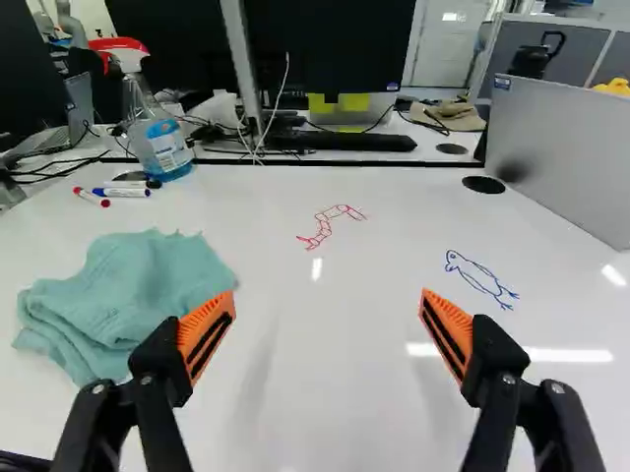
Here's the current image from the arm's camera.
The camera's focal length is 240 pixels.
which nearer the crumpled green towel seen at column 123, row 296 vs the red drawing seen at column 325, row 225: the crumpled green towel
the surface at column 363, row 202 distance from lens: 48.3cm
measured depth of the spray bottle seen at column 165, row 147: 51.9cm
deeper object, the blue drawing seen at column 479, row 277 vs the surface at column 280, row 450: the blue drawing seen at column 479, row 277
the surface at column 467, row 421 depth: 19.9cm
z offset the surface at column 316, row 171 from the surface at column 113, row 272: 31.8cm
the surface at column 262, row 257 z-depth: 35.7cm
